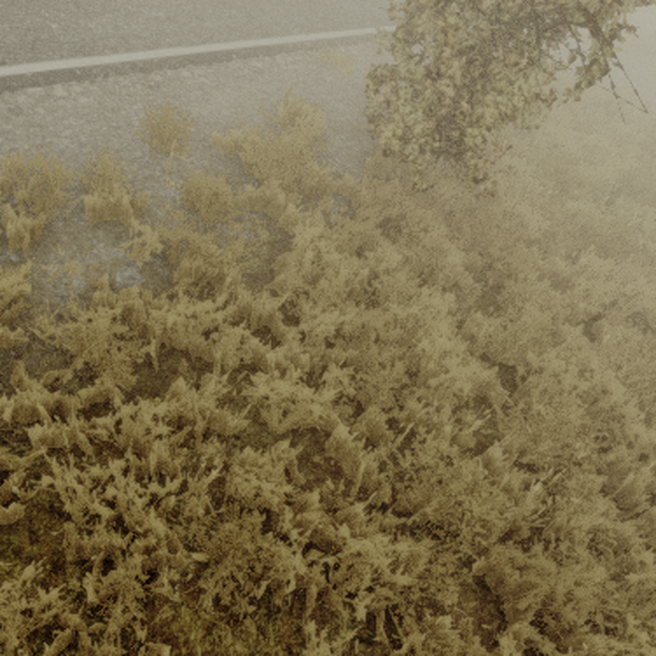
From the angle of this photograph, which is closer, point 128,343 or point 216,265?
point 128,343

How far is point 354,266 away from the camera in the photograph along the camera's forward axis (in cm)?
582

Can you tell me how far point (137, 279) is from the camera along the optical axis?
491 centimetres

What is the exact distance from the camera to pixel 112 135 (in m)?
6.18

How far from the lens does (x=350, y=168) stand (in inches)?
294

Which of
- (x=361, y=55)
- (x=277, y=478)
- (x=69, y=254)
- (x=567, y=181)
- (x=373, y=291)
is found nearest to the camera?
(x=277, y=478)

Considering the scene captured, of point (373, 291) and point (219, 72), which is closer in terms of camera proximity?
point (373, 291)

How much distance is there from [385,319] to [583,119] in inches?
328

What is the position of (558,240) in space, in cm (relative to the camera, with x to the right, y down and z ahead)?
(297, -117, 776)

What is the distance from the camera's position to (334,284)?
5029mm

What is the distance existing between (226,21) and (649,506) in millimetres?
8845

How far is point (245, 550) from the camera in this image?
3452 millimetres

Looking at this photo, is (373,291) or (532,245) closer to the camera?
(373,291)

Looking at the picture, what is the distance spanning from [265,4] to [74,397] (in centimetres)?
916

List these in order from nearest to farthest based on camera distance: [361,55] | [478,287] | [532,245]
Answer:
1. [478,287]
2. [532,245]
3. [361,55]

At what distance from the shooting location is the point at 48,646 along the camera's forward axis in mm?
2869

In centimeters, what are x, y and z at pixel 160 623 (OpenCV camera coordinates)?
(-103, 178, 336)

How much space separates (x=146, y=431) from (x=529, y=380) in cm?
353

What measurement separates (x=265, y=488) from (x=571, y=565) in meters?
2.26

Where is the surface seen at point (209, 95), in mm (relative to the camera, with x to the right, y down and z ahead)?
(-1690, -3277, 7568)

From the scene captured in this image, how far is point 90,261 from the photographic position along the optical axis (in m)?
4.81

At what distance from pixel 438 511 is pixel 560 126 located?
25.5 ft

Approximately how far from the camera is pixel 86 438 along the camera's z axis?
11.9ft
